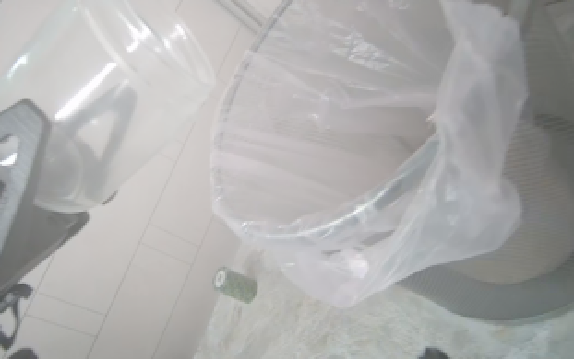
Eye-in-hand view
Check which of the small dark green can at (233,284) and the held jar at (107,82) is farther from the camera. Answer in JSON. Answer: {"value": "small dark green can"}
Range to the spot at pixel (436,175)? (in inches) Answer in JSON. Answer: {"value_in": 7.4}
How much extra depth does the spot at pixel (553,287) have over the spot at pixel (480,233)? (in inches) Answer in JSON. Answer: {"value_in": 7.6}
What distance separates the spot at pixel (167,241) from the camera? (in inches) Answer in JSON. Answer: {"value_in": 29.5}
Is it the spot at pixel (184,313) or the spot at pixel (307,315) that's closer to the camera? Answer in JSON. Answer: {"value": "spot at pixel (307,315)"}
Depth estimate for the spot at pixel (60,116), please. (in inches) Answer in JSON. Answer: {"value_in": 6.9}
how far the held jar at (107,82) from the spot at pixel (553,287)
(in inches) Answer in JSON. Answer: {"value_in": 16.1}
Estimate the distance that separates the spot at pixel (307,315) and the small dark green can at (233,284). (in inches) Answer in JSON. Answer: {"value_in": 5.4}
